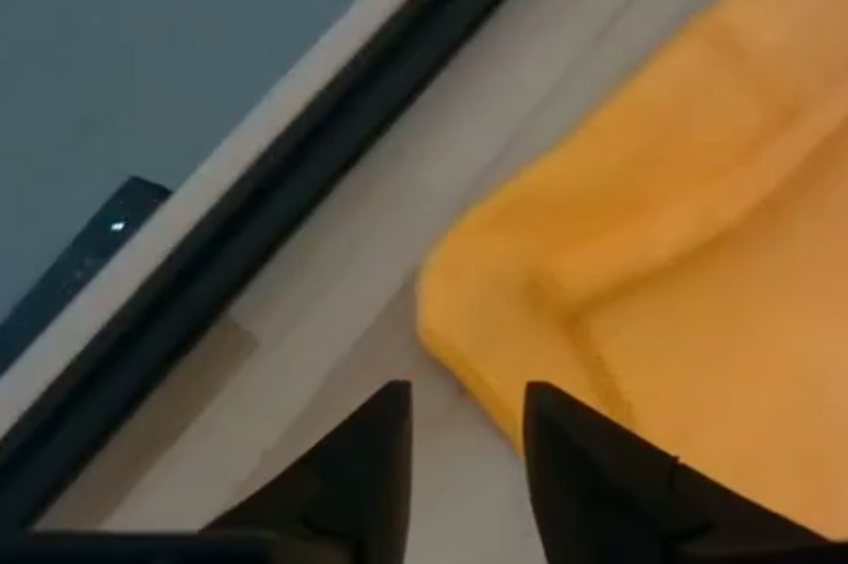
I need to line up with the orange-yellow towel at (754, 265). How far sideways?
Right: 99 mm.

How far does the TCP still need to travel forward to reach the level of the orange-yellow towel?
Approx. 103 mm.

